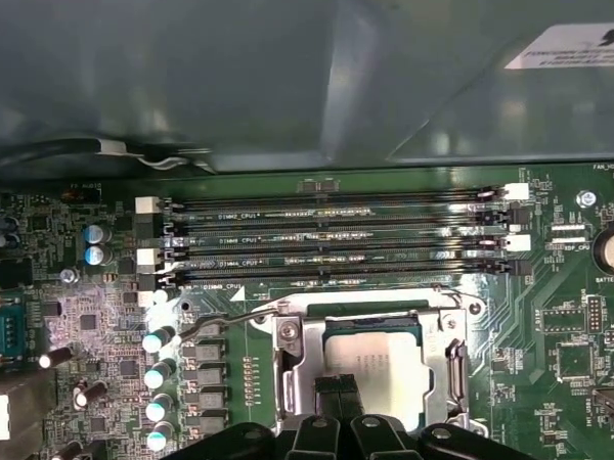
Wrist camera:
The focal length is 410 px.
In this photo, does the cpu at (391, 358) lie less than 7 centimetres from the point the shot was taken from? no
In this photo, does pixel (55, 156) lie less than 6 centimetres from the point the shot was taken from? no
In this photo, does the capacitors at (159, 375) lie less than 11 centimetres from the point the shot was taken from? no
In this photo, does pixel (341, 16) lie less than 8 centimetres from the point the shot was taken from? yes
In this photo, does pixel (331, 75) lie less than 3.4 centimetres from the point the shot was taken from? no
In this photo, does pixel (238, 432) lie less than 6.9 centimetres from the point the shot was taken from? no
